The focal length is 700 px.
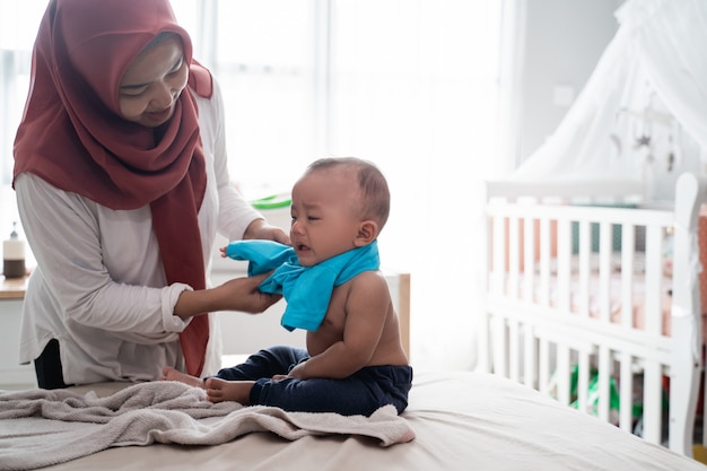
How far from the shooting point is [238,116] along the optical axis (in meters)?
3.25

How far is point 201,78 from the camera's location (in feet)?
5.02

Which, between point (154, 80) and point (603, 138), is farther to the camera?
point (603, 138)

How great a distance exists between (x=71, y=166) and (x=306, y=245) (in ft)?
1.48

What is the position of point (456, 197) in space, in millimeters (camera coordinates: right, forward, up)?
(533, 3607, 198)

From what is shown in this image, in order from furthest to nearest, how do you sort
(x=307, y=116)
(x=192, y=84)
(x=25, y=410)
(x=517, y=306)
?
(x=307, y=116) > (x=517, y=306) > (x=192, y=84) > (x=25, y=410)

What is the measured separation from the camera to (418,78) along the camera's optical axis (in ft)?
11.4

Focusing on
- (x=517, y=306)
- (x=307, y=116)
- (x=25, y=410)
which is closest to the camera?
(x=25, y=410)

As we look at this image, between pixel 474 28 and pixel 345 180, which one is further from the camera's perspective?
pixel 474 28

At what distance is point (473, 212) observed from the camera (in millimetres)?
3627

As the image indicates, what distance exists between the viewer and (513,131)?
362cm

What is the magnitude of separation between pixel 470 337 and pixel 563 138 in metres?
1.15

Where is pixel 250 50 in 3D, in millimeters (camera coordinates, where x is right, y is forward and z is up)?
(-482, 3258, 863)

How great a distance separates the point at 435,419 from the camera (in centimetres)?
114

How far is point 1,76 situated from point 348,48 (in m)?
1.54

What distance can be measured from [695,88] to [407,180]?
1364 mm

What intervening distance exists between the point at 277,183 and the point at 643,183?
5.85 feet

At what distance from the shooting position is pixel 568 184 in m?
3.20

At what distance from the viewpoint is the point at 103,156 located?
1.29m

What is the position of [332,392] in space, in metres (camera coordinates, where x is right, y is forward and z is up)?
(-0.03, 1.13, -0.25)

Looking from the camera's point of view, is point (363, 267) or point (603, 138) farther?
point (603, 138)

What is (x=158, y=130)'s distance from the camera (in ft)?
4.62

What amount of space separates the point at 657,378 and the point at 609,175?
4.22ft
